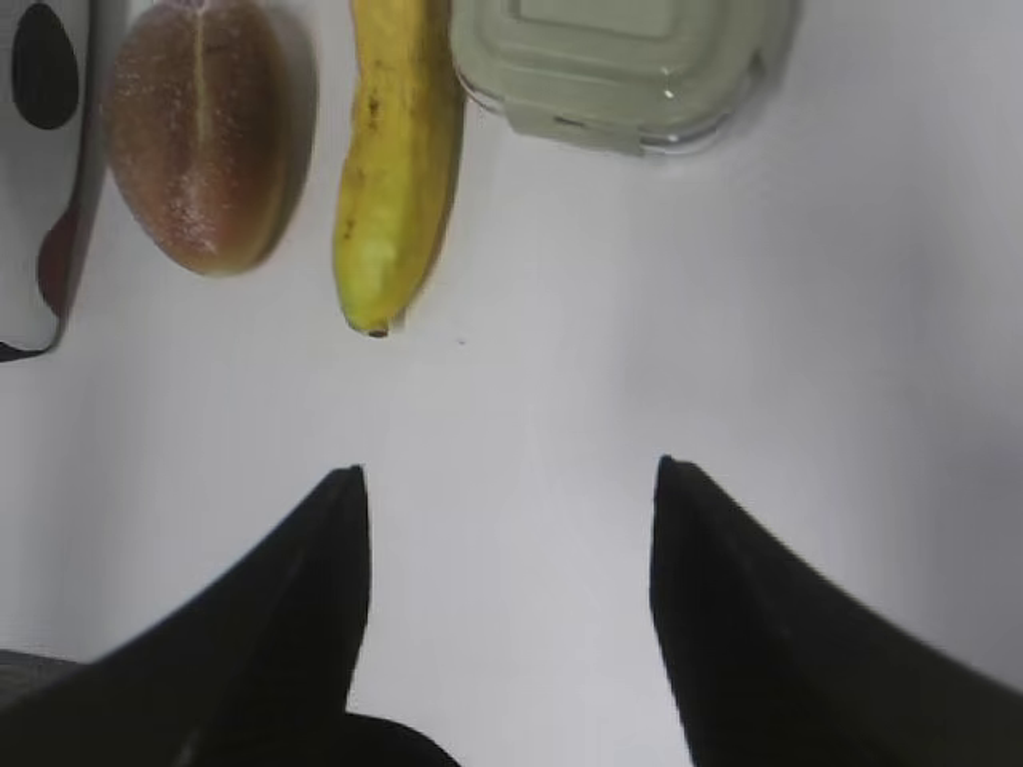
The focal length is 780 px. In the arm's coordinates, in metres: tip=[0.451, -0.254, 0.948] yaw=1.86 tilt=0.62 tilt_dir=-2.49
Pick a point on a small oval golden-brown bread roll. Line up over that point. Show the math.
Small oval golden-brown bread roll: at (197, 95)
Spot straight below the gripper: (613, 488)
Gap right in the image ≈ -0.145 m
Gap up in the image ≈ 0.144 m
Image right, in the arm's axes = (cos(yaw), sin(yaw)) = (cos(1.86), sin(1.86)) = (-0.285, 0.958)
Image up, in the arm's axes = (-sin(yaw), cos(yaw)) = (-0.958, -0.285)
Move = gap right × image right + gap up × image up = -0.145 × (-0.285, 0.958) + 0.144 × (-0.958, -0.285) = (-0.097, -0.180) m
New position = tip + move = (0.451, -0.254) + (-0.097, -0.180) = (0.354, -0.434) m
Distance to move = √((-0.097)² + (-0.180)²) = 0.204 m
Lined up before the move (within 0.02 m)? 0.204 ≥ 0.02, so no
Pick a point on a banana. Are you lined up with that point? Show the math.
Banana: at (400, 174)
Spot straight below the gripper: (613, 488)
Gap right in the image ≈ -0.072 m
Gap up in the image ≈ 0.114 m
Image right, in the arm's axes = (cos(yaw), sin(yaw)) = (cos(1.86), sin(1.86)) = (-0.285, 0.958)
Image up, in the arm's axes = (-sin(yaw), cos(yaw)) = (-0.958, -0.285)
Move = gap right × image right + gap up × image up = -0.072 × (-0.285, 0.958) + 0.114 × (-0.958, -0.285) = (-0.089, -0.101) m
New position = tip + move = (0.451, -0.254) + (-0.089, -0.101) = (0.362, -0.355) m
Distance to move = √((-0.089)² + (-0.101)²) = 0.135 m
Lined up (within 0.02 m)? 0.135 ≥ 0.02, so no
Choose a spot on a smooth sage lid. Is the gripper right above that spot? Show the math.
Smooth sage lid: at (627, 75)
Spot straight below the gripper: (613, 488)
Gap right in the image ≈ 0.012 m
Gap up in the image ≈ 0.126 m
Image right, in the arm's axes = (cos(yaw), sin(yaw)) = (cos(1.86), sin(1.86)) = (-0.285, 0.958)
Image up, in the arm's axes = (-sin(yaw), cos(yaw)) = (-0.958, -0.285)
Move = gap right × image right + gap up × image up = 0.012 × (-0.285, 0.958) + 0.126 × (-0.958, -0.285) = (-0.124, -0.024) m
New position = tip + move = (0.451, -0.254) + (-0.124, -0.024) = (0.327, -0.278) m
Distance to move = √((-0.124)² + (-0.024)²) = 0.126 m
Lined up (within 0.02 m)? 0.126 ≥ 0.02, so no
